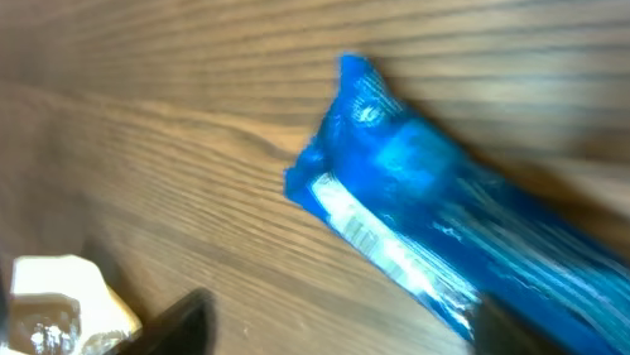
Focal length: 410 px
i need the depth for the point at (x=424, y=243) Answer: Depth: 4.8 inches.
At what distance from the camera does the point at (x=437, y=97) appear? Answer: About 5.4 inches.
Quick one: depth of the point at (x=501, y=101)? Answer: Estimated at 5.0 inches.
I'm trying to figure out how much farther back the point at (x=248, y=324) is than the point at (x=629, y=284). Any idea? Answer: It's 4.8 inches farther away.
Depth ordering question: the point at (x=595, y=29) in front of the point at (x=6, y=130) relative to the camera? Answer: Yes
